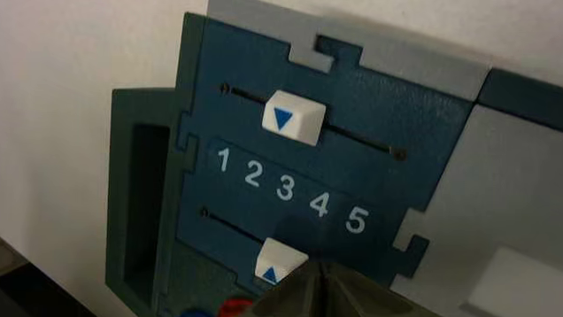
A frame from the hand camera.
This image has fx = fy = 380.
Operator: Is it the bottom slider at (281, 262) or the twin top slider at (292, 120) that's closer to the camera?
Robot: The twin top slider
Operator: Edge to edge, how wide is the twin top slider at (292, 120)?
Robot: 2.0 cm
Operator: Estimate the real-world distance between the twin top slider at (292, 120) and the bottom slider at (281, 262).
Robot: 5.5 cm
